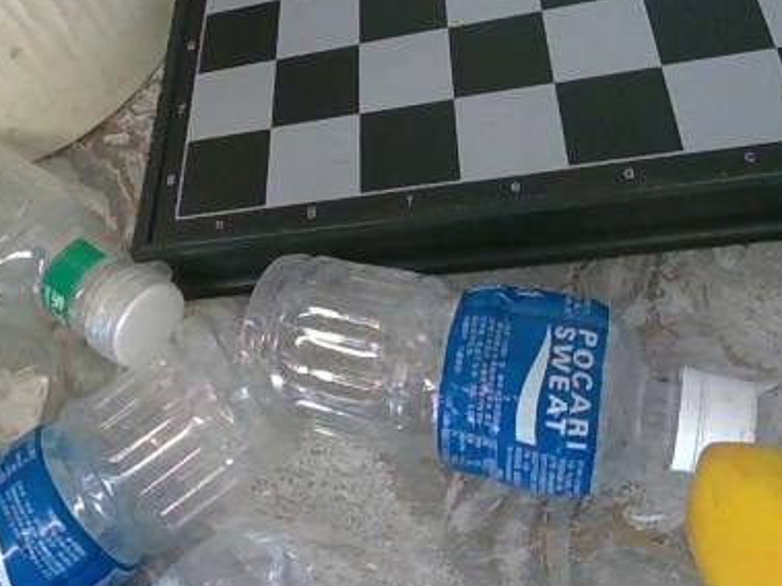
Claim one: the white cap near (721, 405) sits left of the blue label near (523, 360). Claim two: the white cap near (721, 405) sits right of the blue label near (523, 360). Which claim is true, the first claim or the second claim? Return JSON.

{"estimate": "the second claim"}

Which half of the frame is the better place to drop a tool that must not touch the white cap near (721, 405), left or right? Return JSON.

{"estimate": "left"}

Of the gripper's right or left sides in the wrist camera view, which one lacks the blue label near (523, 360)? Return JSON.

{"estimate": "left"}

